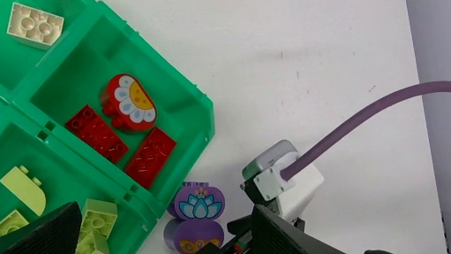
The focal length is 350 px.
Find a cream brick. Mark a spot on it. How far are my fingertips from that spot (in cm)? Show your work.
Where the fingertips would meet: pixel (164, 209), depth ≈ 14.9 cm
Cream brick: pixel (34, 25), depth ≈ 34.3 cm
Ahead = object depth − fingertip depth = 34.3 − 14.9 = 19.4 cm
Right of the fingertips ≈ -13.7 cm
Down from the fingertips ≈ -16.0 cm
Straight-line distance = √(ahead² + right² + down²) = √(19.4² + (-13.7)² + (-16.0)²) = 28.6 cm
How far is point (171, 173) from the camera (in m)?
0.364
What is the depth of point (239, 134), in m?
0.449
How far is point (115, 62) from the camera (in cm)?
37.0
